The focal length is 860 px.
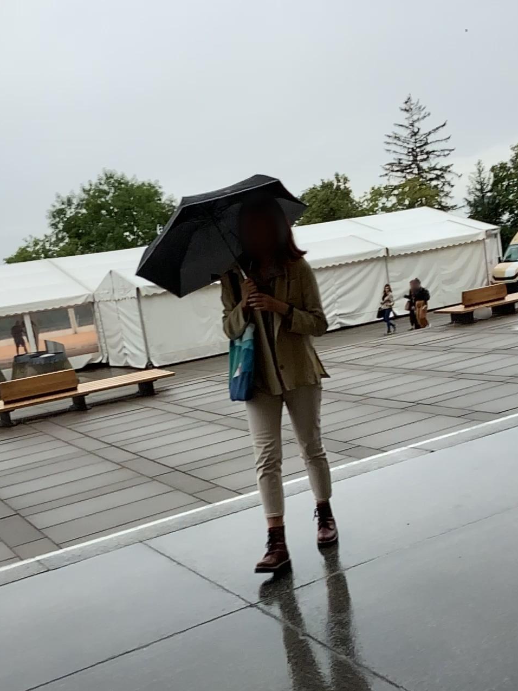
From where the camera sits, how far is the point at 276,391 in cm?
407

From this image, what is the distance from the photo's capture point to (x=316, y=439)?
4.16m

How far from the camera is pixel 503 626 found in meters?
3.03

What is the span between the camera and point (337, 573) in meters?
3.41

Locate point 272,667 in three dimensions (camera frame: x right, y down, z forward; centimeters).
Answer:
(5, 116, 305)

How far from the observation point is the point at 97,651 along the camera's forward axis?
3432 millimetres

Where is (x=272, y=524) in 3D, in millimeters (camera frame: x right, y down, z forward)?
(56, 774, 3683)

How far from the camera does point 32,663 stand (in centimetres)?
342

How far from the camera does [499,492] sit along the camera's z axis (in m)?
4.64

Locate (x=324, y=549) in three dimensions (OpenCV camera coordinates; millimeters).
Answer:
(269, 834, 3480)

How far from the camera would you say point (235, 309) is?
4157 mm

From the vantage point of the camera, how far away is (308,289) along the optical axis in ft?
13.5
